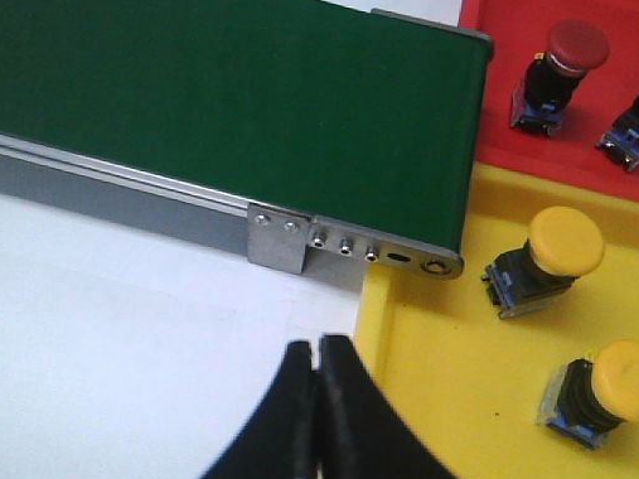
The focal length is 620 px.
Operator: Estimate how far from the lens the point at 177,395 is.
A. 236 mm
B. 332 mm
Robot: B
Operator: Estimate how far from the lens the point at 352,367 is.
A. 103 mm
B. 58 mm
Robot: A
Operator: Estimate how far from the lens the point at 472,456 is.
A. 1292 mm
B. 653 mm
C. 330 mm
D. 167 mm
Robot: C
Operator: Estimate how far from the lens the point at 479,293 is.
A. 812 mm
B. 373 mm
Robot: B
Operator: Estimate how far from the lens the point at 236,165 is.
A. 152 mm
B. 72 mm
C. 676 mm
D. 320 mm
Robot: D
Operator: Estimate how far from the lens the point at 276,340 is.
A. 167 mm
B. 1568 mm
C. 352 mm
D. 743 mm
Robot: C
